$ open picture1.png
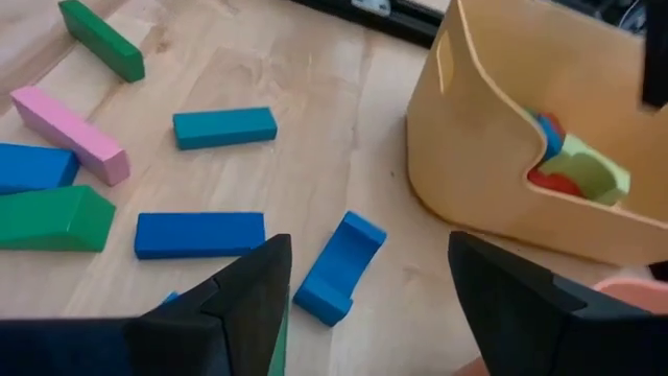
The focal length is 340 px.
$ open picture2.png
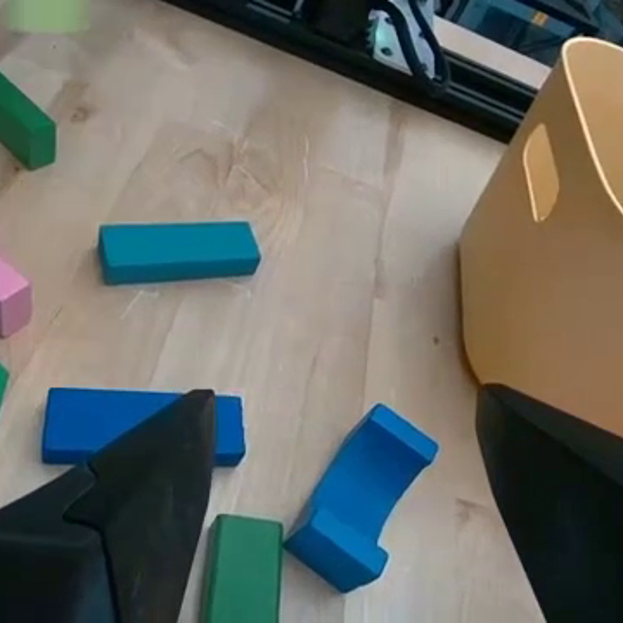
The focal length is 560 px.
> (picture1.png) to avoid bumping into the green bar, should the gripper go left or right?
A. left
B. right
B. right
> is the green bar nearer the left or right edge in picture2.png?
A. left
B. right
A. left
